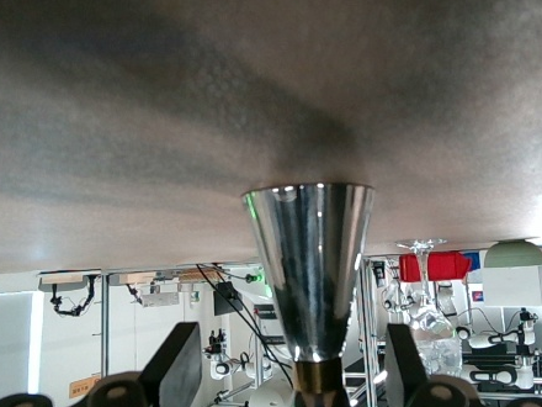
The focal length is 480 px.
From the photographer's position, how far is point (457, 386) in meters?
0.12

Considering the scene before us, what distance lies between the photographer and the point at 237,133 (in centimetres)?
8.0

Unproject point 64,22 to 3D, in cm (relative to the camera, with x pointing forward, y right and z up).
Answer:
(4.5, -1.9, 1.7)

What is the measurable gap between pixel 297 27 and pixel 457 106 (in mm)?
33

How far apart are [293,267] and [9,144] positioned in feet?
0.26

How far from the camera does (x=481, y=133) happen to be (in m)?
0.09

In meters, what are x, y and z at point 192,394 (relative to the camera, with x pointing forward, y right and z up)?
(0.155, -0.024, -0.059)

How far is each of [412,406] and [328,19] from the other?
0.307 feet

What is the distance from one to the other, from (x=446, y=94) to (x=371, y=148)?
0.03 m

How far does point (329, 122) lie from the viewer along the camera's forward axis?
0.08m

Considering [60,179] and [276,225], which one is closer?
[60,179]

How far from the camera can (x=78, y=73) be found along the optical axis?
5.6 cm

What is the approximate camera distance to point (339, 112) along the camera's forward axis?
0.07 m

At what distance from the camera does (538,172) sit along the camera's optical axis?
0.13 metres

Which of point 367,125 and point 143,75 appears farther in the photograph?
point 367,125

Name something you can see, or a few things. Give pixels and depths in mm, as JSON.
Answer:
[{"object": "shiny metal double-cone cup", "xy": [312, 265], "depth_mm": 136}]

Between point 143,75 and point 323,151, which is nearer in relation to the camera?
point 143,75

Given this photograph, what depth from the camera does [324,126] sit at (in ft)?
0.26
